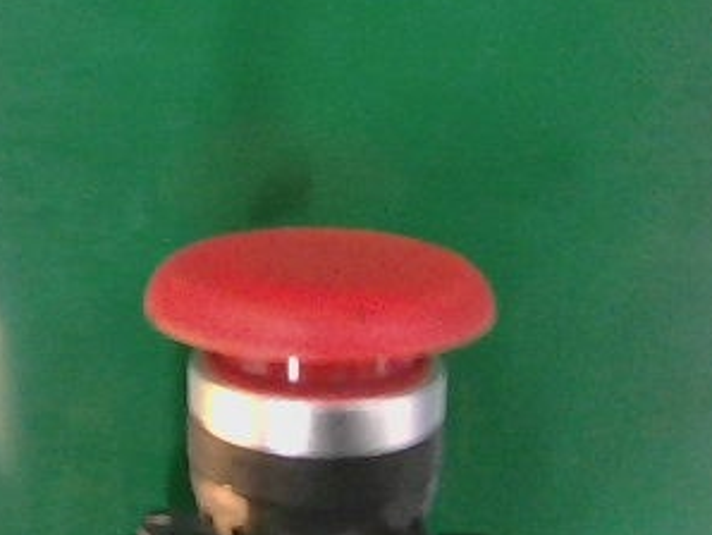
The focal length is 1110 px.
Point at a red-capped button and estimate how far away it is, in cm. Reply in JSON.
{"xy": [273, 294], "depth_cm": 12.8}
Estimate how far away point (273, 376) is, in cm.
13.0
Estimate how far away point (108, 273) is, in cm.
15.4
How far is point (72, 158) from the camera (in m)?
0.151
